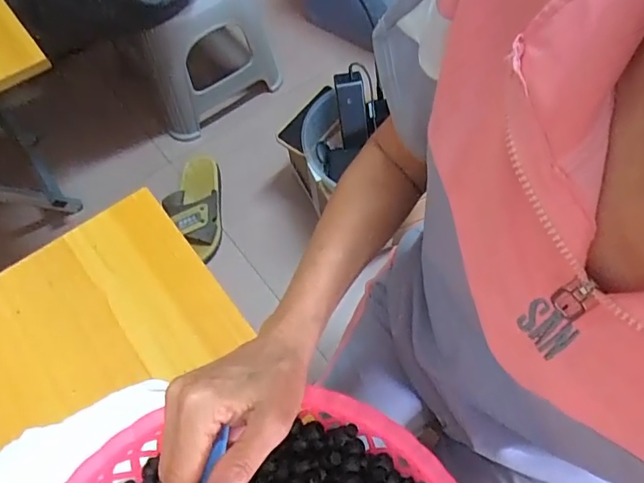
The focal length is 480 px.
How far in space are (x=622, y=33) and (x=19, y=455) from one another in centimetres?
50.7

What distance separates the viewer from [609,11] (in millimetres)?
185

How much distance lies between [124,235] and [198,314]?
11.6cm

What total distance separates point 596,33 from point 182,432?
27.2 cm

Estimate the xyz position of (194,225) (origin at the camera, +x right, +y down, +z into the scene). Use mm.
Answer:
(-260, -32, 1009)

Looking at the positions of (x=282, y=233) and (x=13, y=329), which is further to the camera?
(x=282, y=233)

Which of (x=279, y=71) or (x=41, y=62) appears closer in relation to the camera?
(x=41, y=62)

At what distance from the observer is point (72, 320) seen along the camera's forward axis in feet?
1.544

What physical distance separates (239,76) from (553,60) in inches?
39.52

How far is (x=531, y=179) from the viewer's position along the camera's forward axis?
21.8 centimetres

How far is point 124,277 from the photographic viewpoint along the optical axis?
490 millimetres

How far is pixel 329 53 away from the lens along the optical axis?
1267 millimetres

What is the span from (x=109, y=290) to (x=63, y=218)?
0.712m

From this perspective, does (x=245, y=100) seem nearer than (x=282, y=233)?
No

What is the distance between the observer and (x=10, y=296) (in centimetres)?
48.1

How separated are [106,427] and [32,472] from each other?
63 millimetres

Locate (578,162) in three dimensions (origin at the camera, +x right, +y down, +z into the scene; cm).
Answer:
(11.1, -3.4, 20.3)

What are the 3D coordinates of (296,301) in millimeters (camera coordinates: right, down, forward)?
(-17, 42, 341)

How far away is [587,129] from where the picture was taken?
195mm

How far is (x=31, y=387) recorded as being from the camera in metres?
0.449

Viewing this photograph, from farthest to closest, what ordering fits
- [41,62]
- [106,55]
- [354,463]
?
1. [106,55]
2. [41,62]
3. [354,463]

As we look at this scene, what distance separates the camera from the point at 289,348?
1.012 ft

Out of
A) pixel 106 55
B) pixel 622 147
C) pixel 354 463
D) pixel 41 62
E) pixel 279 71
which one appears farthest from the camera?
pixel 279 71
